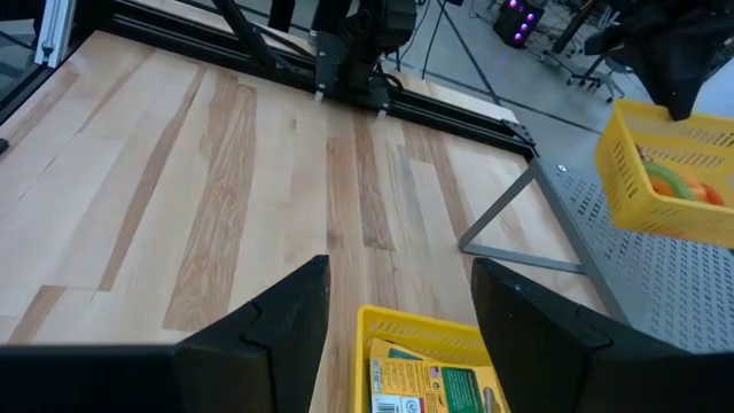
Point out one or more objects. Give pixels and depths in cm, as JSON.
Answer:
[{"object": "card boxes", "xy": [430, 384], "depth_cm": 29.9}]

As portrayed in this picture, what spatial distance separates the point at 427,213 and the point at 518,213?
0.590ft

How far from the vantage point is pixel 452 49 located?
3787 millimetres

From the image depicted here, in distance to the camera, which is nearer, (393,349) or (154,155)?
(393,349)

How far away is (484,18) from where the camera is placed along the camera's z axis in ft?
16.434

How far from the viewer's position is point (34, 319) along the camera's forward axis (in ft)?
0.852

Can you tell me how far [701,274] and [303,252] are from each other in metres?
0.378

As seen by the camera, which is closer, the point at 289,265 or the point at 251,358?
the point at 251,358

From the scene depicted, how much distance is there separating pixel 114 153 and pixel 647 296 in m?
0.501

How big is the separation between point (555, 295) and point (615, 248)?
292mm

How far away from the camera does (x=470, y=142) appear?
0.682 meters

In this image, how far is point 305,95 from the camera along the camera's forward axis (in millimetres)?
580

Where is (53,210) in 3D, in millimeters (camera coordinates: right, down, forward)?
(-269, 2, 315)

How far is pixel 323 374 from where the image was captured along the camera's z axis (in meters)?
0.310

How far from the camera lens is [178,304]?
303 mm

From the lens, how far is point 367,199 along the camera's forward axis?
0.476 metres

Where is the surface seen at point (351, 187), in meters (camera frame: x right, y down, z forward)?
(-0.021, -0.026, 0.479)

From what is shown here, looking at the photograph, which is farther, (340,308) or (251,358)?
(340,308)
